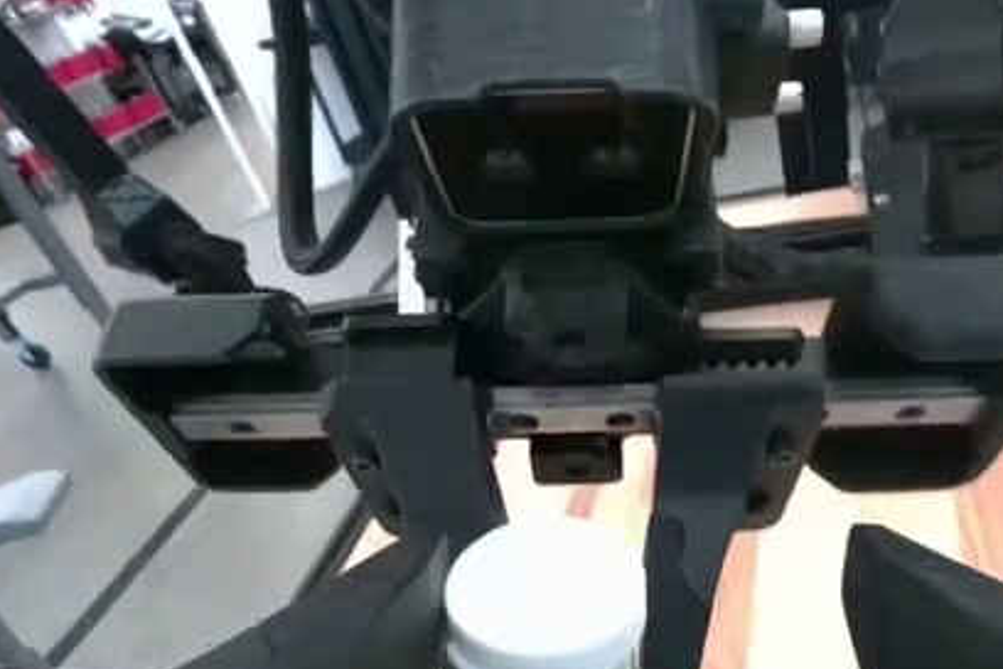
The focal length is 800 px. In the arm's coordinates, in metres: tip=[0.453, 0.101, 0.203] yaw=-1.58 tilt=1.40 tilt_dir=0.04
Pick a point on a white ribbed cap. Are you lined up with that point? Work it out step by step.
White ribbed cap: pixel (546, 601)
Going straight down, the gripper lands at: (652, 558)
Gap right in the image ≈ -0.013 m
Gap up in the image ≈ -0.010 m
Image right, in the arm's axes = (cos(yaw), sin(yaw)) = (cos(-1.58), sin(-1.58)) = (-0.009, -1.000)
Image up, in the arm's axes = (-sin(yaw), cos(yaw)) = (1.000, -0.009)
Move = gap right × image right + gap up × image up = -0.013 × (-0.009, -1.000) + (-0.010) × (1.000, -0.009) = (-0.010, 0.013) m
Target = tip + move = (0.453, 0.101) + (-0.010, 0.013) = (0.443, 0.114) m
Length of the move = √((-0.010)² + 0.013²) = 0.016 m
Lined up (within 0.02 m)? 0.016 < 0.02, so yes
